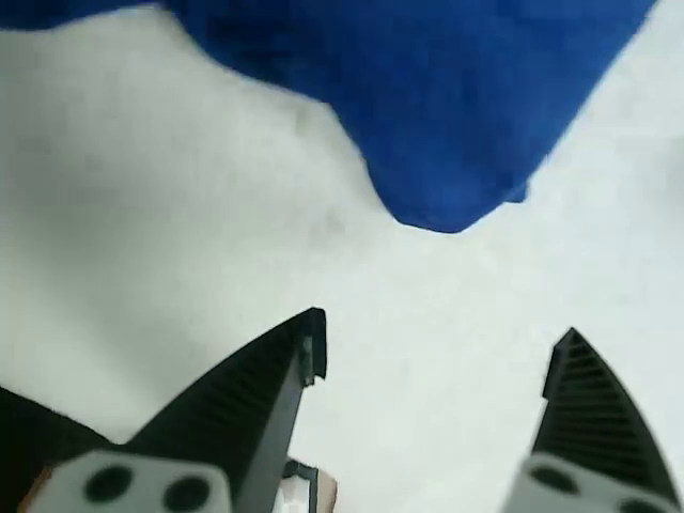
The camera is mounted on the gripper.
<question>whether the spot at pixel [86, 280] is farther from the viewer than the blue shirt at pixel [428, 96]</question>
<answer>yep</answer>
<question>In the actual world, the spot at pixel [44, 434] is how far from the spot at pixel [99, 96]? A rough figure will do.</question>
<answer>20 centimeters</answer>
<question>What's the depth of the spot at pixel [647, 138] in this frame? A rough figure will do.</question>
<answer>15 centimeters</answer>
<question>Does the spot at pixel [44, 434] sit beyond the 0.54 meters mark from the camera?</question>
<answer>nope</answer>
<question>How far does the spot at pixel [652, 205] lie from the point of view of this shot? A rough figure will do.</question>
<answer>17 centimeters</answer>
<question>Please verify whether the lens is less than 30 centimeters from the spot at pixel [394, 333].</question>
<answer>yep</answer>
